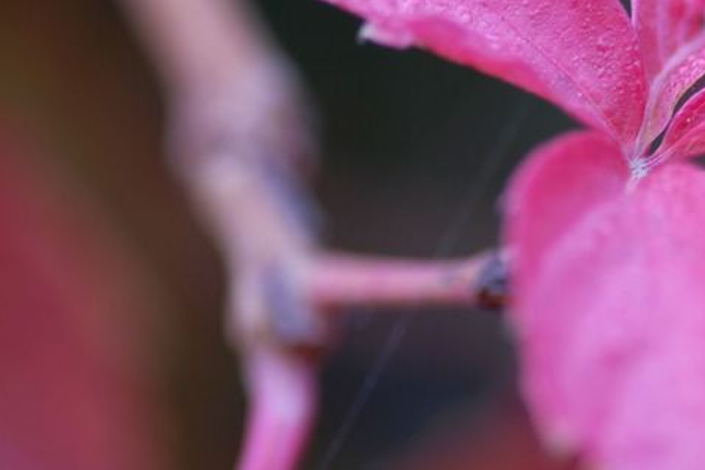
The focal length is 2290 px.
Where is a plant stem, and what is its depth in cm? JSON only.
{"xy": [402, 281], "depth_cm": 20.8}
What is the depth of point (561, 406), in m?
0.159
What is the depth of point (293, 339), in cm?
22.4
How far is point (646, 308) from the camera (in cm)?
16.3
